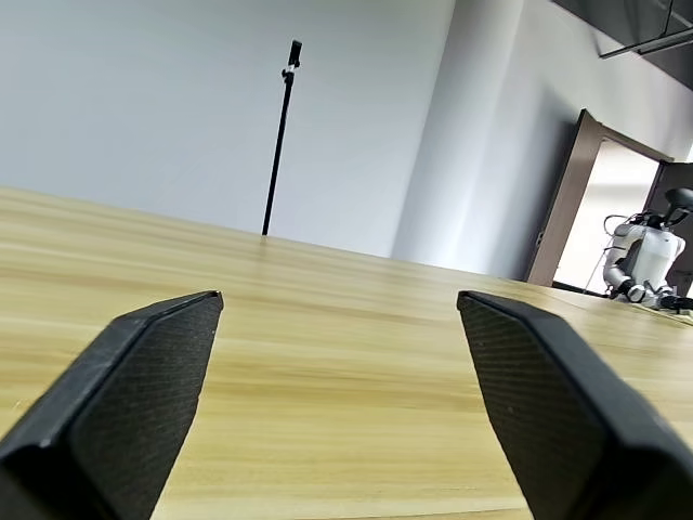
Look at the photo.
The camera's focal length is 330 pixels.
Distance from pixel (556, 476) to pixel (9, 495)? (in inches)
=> approx 3.5 inches
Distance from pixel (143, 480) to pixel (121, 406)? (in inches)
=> approx 0.7 inches
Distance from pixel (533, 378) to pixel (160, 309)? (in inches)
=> approx 3.2 inches
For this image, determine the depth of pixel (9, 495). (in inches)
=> Close to 1.8 inches.
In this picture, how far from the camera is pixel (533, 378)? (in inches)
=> Somewhere near 2.6 inches.
